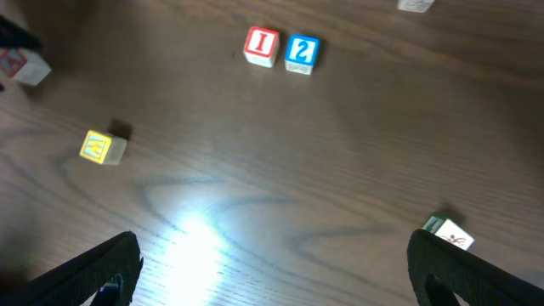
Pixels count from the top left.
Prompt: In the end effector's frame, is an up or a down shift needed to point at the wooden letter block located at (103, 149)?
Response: down

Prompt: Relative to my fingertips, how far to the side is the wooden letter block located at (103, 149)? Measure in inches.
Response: 7 to the left

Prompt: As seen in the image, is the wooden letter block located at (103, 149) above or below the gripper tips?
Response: above

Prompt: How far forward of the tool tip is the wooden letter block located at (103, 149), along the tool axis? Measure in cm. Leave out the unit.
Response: 20

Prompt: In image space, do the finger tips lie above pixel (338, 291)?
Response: yes

